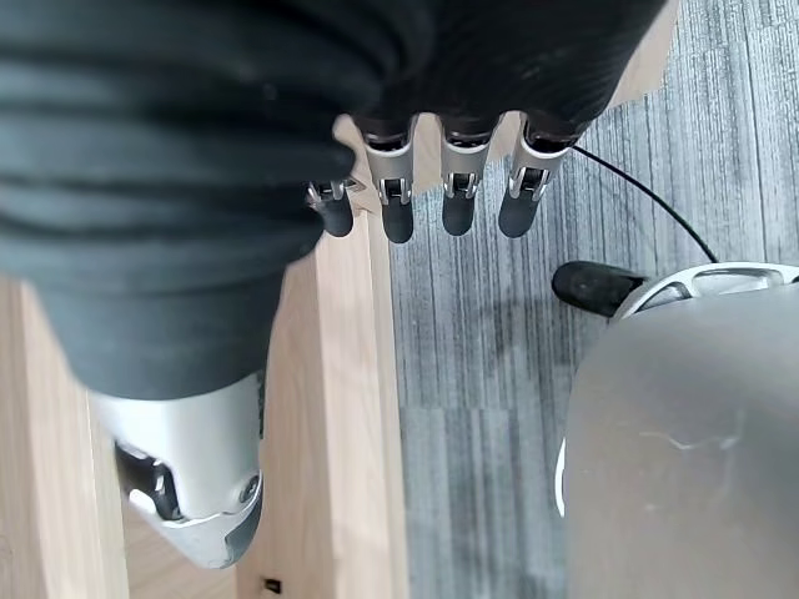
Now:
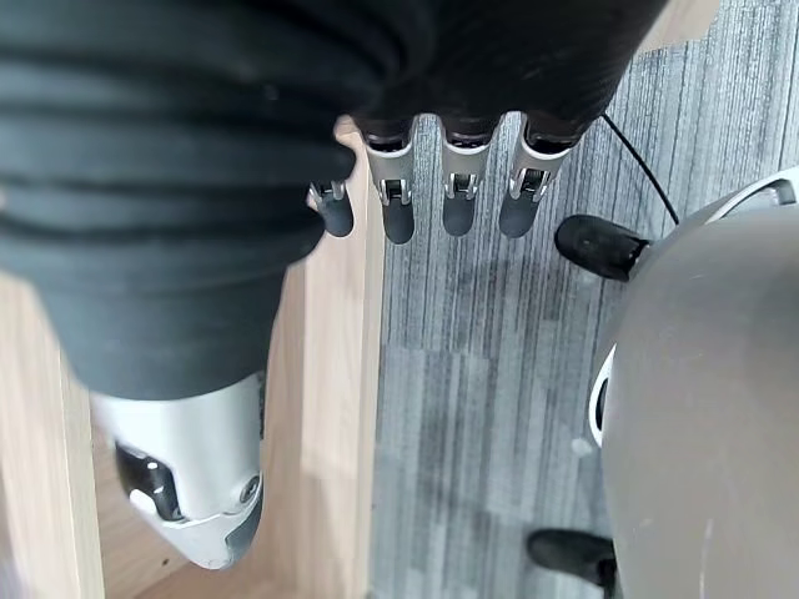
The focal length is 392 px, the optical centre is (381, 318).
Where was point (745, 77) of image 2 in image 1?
[708, 115]
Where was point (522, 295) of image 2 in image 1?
[530, 343]
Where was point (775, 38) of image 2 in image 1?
[730, 75]
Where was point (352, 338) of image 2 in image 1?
[369, 404]
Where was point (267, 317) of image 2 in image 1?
on the gripper
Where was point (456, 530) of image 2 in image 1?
[500, 598]
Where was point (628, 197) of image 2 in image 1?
[616, 239]
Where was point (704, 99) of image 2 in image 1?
[672, 140]
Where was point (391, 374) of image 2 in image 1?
[412, 436]
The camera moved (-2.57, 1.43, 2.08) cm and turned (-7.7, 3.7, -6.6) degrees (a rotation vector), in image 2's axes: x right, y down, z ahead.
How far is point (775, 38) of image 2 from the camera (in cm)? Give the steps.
Same point in image 1: (730, 75)
Lens distortion: too large to triangulate
Depth ≈ 44.7 cm
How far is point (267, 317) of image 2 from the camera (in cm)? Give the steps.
Same point in image 1: it moves with the camera, so can't triangulate
Depth ≈ 6.6 cm
